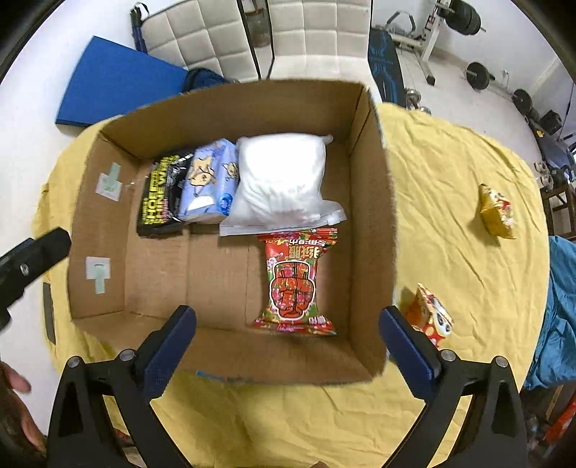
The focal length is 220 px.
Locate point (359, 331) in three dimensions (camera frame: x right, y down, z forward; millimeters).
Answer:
(68, 82, 188)

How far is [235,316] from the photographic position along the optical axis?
0.806 ft

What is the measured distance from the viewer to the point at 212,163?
9.48 inches

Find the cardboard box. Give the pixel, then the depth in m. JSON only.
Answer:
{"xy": [371, 202], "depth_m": 0.179}

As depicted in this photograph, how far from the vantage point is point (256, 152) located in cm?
20.3

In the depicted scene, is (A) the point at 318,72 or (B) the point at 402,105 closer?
(A) the point at 318,72

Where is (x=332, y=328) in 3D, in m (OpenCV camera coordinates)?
(0.046, 0.084, 0.206)

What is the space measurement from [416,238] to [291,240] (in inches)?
6.21

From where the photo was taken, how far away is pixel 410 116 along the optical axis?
262mm

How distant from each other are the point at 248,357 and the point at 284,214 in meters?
0.13

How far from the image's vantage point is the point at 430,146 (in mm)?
252

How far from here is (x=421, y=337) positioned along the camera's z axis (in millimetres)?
74

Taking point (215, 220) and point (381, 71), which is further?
point (381, 71)

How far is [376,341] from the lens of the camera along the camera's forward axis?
0.15 meters

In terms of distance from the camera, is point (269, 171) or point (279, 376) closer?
point (279, 376)

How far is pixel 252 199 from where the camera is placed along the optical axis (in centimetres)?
20.2

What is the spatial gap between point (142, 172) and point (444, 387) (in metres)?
0.39

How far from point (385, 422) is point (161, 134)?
1.606 feet
